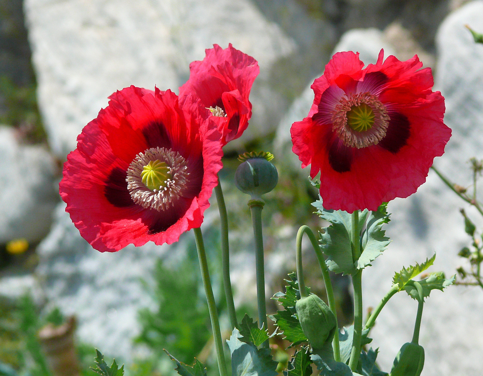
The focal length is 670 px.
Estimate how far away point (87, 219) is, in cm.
40.6
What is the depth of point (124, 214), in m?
0.422
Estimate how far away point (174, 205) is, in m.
0.424
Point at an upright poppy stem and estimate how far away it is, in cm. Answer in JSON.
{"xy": [356, 297], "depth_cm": 39.5}
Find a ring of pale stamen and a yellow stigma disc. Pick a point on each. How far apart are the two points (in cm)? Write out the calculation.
Ring of pale stamen: pixel (166, 185), depth ≈ 42.1 cm
Yellow stigma disc: pixel (155, 174), depth ≈ 41.0 cm
Gap in the image plane ≈ 0.9 cm
Depth gap = 42.1 - 41.0 = 1.1 cm
Total distance = √(gap in the image plane² + depth gap²) = √(0.9² + 1.1²) = 1.4 cm
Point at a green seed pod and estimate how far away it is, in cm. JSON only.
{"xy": [316, 320], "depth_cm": 37.2}
